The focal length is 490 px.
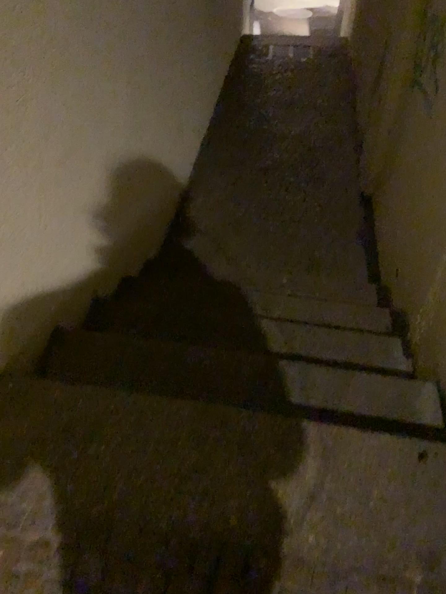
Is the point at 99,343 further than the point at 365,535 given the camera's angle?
Yes

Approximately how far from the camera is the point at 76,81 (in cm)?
177

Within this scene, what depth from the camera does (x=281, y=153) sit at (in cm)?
407

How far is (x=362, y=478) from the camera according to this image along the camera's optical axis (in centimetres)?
122

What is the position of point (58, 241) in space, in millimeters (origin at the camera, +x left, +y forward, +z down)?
(578, 1739, -175)

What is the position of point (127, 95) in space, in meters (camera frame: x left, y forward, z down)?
(0.44, 2.31, -0.92)

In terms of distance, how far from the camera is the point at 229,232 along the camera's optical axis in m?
3.27

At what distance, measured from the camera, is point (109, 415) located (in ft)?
4.44

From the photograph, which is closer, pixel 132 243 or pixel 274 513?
pixel 274 513

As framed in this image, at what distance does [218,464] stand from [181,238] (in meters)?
2.09

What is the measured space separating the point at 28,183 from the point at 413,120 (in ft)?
6.23

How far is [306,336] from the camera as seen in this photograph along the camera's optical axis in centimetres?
206

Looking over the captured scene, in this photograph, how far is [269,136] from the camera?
14.1 ft

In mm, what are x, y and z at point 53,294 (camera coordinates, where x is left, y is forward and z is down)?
(598, 1747, 14)

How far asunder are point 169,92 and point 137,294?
1473 millimetres

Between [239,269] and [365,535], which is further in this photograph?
[239,269]

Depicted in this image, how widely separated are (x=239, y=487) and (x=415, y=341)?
3.79 ft

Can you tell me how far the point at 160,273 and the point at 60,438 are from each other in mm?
1468

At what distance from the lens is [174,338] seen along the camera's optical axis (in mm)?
1987

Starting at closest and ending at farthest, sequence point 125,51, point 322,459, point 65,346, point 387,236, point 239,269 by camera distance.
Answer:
point 322,459
point 65,346
point 125,51
point 387,236
point 239,269

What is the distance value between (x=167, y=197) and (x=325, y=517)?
2442 millimetres

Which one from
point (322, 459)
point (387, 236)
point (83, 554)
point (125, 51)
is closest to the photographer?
point (83, 554)

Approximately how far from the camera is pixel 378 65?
3256mm
